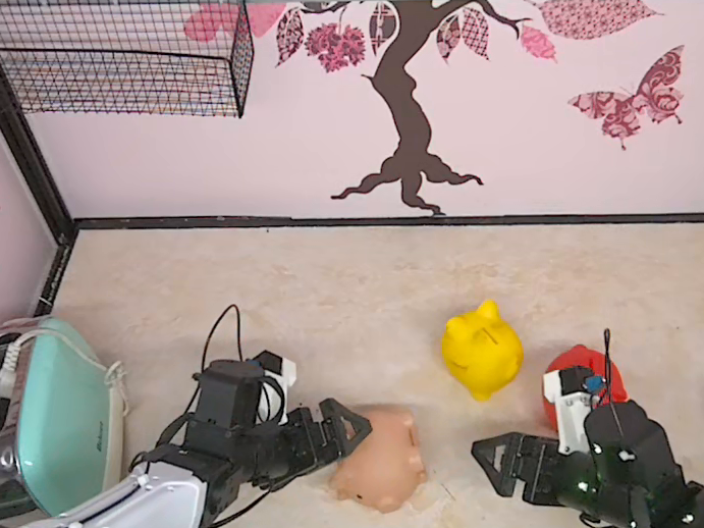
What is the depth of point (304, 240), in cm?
122.0
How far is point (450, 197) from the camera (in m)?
1.25
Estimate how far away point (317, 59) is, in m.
1.06
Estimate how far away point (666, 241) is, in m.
1.22
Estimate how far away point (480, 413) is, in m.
1.01
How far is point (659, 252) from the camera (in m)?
1.21
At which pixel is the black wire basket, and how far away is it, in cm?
(59, 56), 123.3 cm
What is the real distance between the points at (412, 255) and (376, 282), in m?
0.09
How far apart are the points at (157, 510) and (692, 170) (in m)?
1.02
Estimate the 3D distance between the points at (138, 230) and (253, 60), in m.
0.41
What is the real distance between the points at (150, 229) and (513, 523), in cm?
74.8
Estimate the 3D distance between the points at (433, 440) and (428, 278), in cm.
27.8
